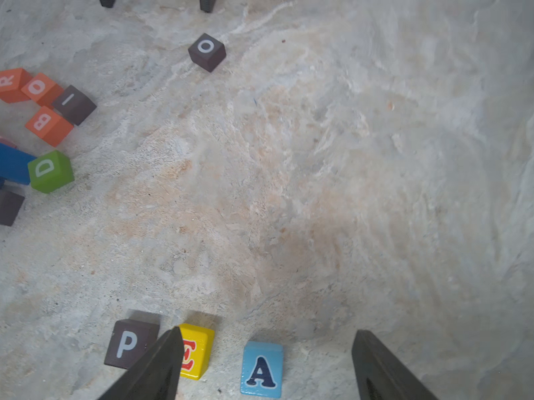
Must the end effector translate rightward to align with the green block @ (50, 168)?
nope
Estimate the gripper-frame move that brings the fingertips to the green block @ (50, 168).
left: 21.9 cm, up: 2.4 cm and forward: 15.5 cm
